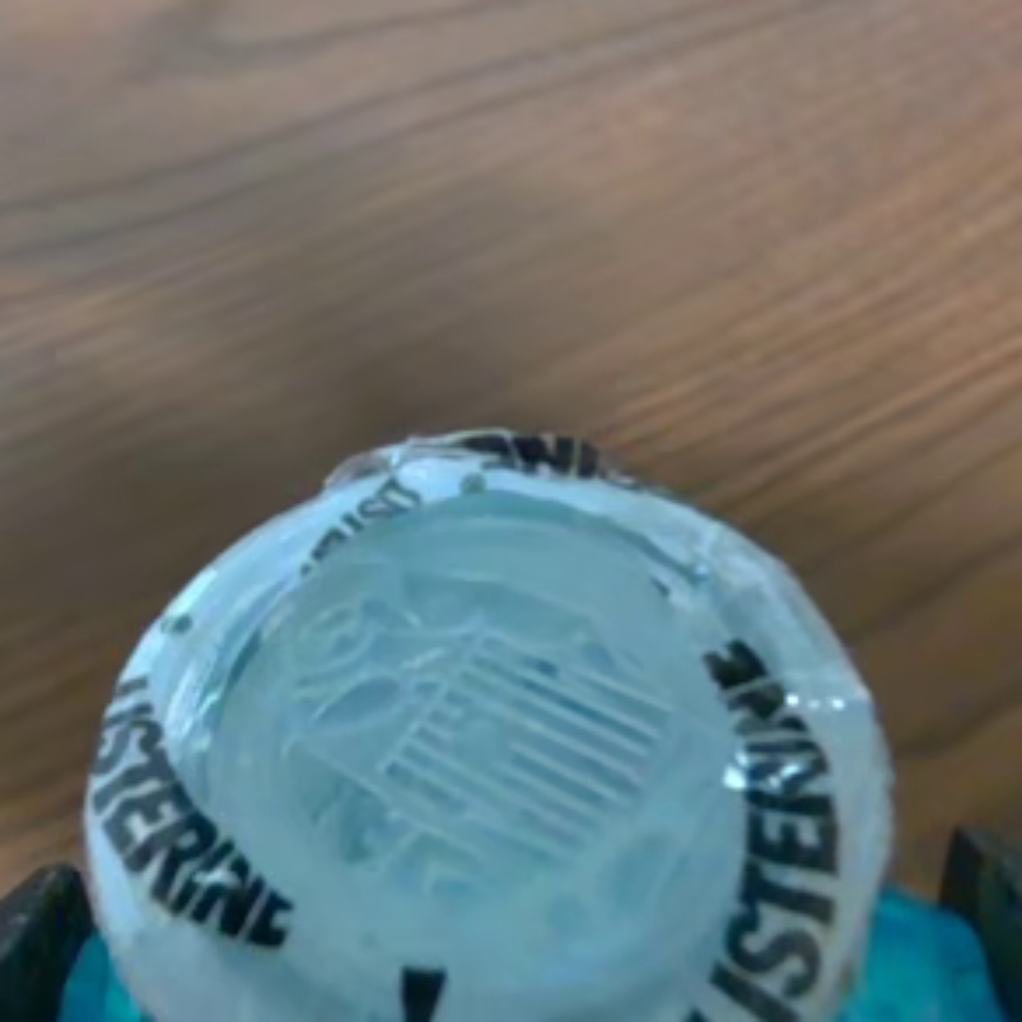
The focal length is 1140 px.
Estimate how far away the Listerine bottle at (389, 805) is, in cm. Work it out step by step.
Physical span ≈ 5.2 cm
Endpoints: (85, 805), (887, 805)
Span in pixels = 887 - 85 = 802 px
Distance from the camera = focal length * physical span / span in pixels = 1140 * 5.2 / 802 = 7.4 cm
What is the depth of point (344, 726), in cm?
7.5
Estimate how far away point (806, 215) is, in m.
0.27
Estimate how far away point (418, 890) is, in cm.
6.9
